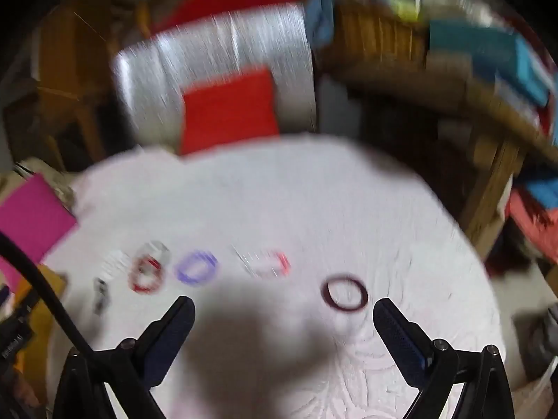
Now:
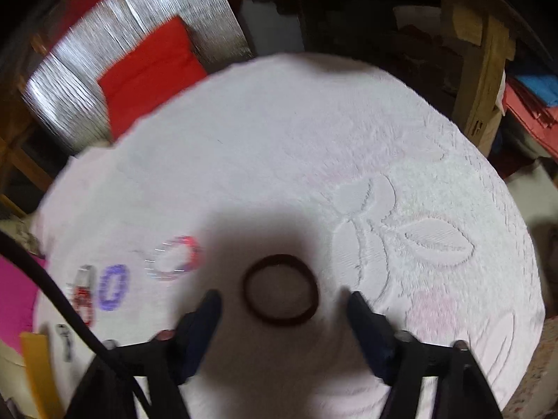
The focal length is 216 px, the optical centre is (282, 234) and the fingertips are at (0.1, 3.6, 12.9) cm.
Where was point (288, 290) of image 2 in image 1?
[350, 295]
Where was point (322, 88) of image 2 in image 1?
[375, 182]
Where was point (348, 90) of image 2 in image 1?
[393, 190]
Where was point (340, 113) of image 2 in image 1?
[386, 203]
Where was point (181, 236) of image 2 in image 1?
[274, 250]
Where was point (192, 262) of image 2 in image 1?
[284, 269]
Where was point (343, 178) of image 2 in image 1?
[385, 244]
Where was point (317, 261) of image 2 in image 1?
[367, 284]
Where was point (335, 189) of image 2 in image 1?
[380, 249]
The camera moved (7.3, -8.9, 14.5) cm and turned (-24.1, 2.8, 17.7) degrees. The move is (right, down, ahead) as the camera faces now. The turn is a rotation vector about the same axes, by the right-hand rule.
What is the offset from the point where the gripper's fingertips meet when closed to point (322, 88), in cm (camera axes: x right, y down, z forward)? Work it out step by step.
In image 1: (375, 182)
Lens distortion: too large to triangulate
Estimated depth ~ 23.6 cm
Right of the camera ~ 5.3 cm
Down from the camera ~ -19.5 cm
Offset = (right, down, depth) - fingertips = (5.3, -19.5, 23.6) - (0.1, 3.6, 12.9) = (5.2, -23.1, 10.7) cm
Between the fingers? no
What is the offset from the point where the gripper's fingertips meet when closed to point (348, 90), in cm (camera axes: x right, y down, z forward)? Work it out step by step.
In image 1: (393, 190)
Lens distortion: too large to triangulate
Estimated depth ~ 22.1 cm
Right of the camera ~ 8.5 cm
Down from the camera ~ -18.3 cm
Offset = (right, down, depth) - fingertips = (8.5, -18.3, 22.1) - (0.1, 3.6, 12.9) = (8.4, -21.9, 9.2) cm
Between the fingers? no
